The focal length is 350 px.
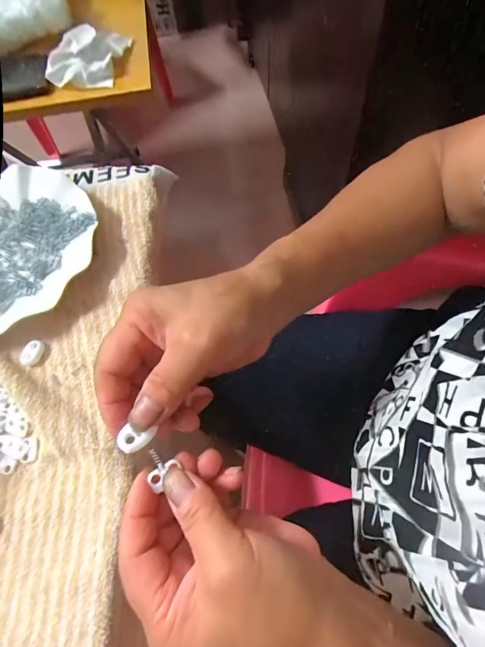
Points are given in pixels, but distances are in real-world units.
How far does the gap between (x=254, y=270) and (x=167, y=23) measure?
155.5 centimetres

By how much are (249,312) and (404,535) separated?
155mm

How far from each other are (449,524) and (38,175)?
0.453m

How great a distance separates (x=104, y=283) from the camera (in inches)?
12.93

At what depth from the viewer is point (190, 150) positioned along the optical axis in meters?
1.387

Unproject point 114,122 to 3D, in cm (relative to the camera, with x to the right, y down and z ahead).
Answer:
(-44.4, -69.7, 125.6)

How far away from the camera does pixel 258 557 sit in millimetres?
154

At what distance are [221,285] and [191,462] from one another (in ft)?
0.328

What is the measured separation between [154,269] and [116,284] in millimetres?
38

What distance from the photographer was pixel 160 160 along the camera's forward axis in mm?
1407

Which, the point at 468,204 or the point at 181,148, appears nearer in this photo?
the point at 468,204

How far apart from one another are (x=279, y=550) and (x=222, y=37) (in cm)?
181.7

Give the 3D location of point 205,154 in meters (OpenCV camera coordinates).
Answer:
(-0.145, -0.668, 1.418)

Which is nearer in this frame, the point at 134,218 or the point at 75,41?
the point at 134,218

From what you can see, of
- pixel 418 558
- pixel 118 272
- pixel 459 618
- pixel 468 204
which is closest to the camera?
pixel 459 618

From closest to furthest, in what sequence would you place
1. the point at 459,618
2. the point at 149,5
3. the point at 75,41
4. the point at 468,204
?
the point at 459,618 → the point at 468,204 → the point at 75,41 → the point at 149,5

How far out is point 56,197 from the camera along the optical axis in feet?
1.182

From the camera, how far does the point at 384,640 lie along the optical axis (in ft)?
0.563

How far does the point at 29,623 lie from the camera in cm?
22.5

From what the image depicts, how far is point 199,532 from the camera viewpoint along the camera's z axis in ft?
0.533

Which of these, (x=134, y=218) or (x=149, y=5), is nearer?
(x=134, y=218)

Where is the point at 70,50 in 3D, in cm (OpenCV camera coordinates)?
(-22.7, -35.9, 47.9)

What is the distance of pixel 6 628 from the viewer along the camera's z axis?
0.224 meters
